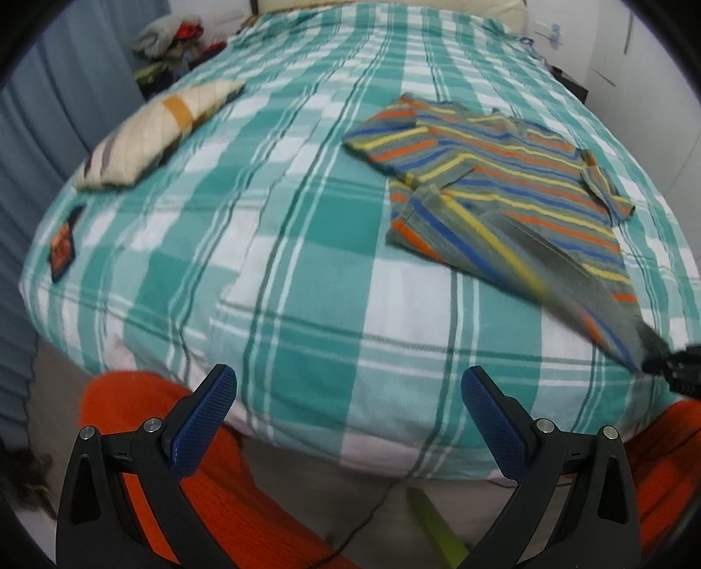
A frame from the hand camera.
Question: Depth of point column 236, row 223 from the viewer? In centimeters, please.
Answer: Estimated at 28.4 centimeters.

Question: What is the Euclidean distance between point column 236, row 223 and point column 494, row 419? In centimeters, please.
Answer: About 29.8 centimeters, straight-line.

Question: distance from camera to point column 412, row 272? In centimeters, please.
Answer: Looks like 24.8 centimeters.

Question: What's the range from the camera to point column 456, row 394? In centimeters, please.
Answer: I'd say 20.9 centimeters.

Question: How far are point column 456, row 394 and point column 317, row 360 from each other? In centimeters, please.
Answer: My estimate is 12.4 centimeters.

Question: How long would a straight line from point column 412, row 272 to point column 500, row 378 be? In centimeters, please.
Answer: About 12.8 centimeters apart.

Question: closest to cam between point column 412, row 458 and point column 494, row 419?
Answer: Point column 494, row 419, it seems.

